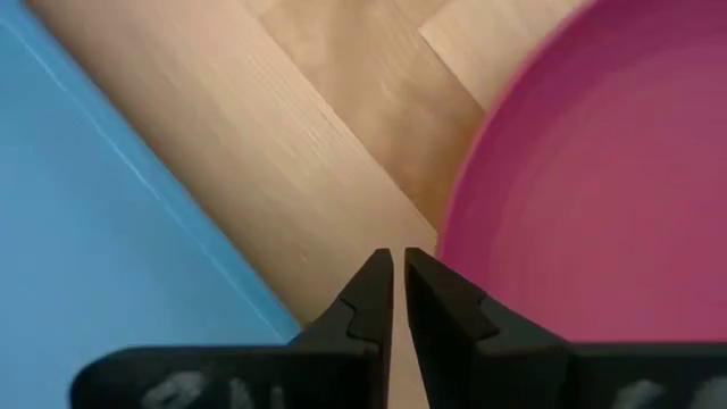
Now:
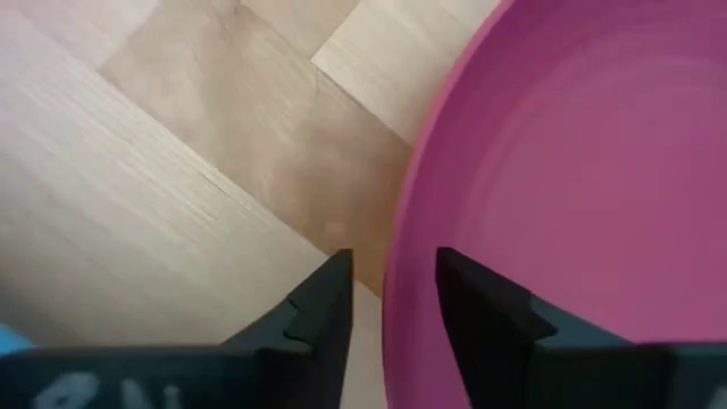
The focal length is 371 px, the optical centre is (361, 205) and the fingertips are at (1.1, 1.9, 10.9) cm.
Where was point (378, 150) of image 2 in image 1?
[458, 112]
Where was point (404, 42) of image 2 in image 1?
[498, 24]
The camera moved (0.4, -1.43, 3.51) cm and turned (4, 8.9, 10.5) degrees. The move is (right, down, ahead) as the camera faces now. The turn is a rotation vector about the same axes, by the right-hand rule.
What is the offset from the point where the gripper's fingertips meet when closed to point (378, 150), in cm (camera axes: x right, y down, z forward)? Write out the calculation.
Same point in image 1: (458, 112)
Lens distortion: small
With the camera's turn undone = (458, 112) rotated by (-4, -8.9, -10.5) degrees = (382, 131)
Shift in y = 131 - 150 = -19 px
Pixels from centre = 131 - 205 = -74 px
Depth = (focal length * move down - pixels from centre * move ahead) / shift = (371 * (-1.43) - (-74) * 3.51) / (-19) = (-530.53 - (-259.74)) / (-19) = -270.79 / (-19) = 14.3 cm
Right of the camera = (x - centre x) * depth / focal length = (378 - 361) * 14.3 / 371 = 0.7 cm
Down from the camera = (y - centre y) * depth / focal length = (150 - 205) * 14.3 / 371 = -2.1 cm
From the fingertips = (right, down, depth) - fingertips = (0.7, -2.1, 14.3) - (1.1, 1.9, 10.9) = (-0.4, -4.0, 3.4) cm
If I closed now, would that point be between the fingertips? no
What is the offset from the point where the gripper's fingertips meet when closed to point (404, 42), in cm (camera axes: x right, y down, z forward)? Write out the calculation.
Same point in image 1: (498, 24)
Lens distortion: small
With the camera's turn undone = (498, 24) rotated by (-4, -8.9, -10.5) degrees = (403, 46)
Shift in y = 46 - 42 = 4 px, too small to triangulate
Depth by eye: about 13.7 cm
Right of the camera = (x - centre x) * depth / focal length = (404 - 361) * 13.7 / 371 = 1.6 cm
Down from the camera = (y - centre y) * depth / focal length = (42 - 205) * 13.7 / 371 = -6.0 cm
From the fingertips = (right, down, depth) - fingertips = (1.6, -6.0, 13.7) - (1.1, 1.9, 10.9) = (0.5, -7.9, 2.8) cm
If I closed now, would that point be between the fingertips? no
